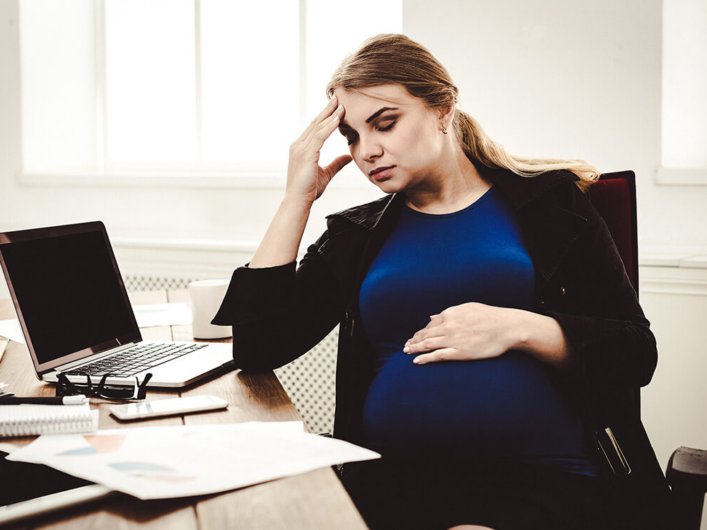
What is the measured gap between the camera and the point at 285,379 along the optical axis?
246cm

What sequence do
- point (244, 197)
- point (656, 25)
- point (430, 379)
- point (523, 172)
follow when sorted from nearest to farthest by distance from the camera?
point (430, 379) < point (523, 172) < point (656, 25) < point (244, 197)

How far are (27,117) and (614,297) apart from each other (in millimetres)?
2608

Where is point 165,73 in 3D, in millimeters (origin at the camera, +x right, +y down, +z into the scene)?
(-814, -827, 3079)

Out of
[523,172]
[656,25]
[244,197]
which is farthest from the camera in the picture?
[244,197]

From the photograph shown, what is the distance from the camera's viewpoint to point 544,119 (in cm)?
207

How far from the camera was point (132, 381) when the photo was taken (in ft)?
3.62

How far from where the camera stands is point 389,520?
107 centimetres

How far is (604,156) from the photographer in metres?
2.01

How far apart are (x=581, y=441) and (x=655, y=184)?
1036mm

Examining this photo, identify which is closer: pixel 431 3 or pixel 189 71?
pixel 431 3

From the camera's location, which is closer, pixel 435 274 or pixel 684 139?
pixel 435 274

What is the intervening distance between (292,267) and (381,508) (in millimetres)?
468

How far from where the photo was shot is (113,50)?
3130mm

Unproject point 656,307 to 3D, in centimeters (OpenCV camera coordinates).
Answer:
(81, 11, 192)

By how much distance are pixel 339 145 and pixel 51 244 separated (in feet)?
5.45

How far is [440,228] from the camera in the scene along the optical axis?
52.2 inches

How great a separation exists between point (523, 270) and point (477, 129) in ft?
1.13

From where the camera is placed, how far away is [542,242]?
1.26 metres

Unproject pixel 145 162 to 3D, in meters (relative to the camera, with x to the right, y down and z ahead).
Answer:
(-0.90, -0.44, 3.09)

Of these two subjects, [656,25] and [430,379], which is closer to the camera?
[430,379]

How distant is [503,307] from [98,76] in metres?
2.54

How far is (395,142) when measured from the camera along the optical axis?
1274 millimetres
